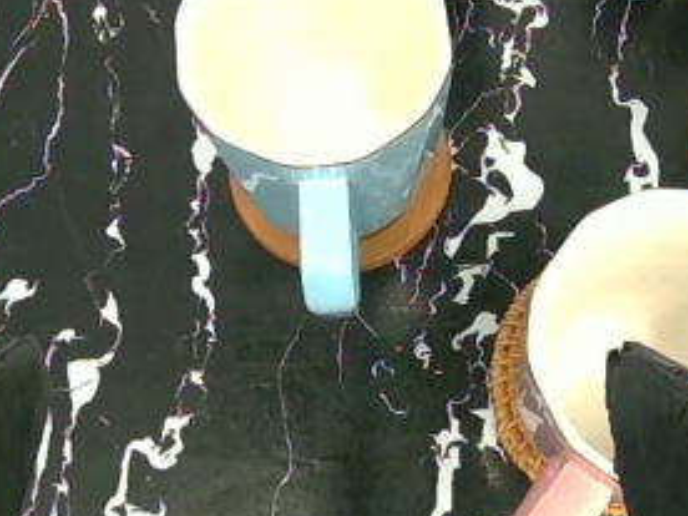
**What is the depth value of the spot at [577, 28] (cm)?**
41.2 cm

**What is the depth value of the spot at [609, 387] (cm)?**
14.9 cm

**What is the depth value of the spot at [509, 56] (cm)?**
41.1 cm

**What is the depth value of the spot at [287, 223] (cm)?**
33.4 cm

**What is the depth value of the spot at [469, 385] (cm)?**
37.2 cm

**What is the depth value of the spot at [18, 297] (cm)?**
39.5 cm

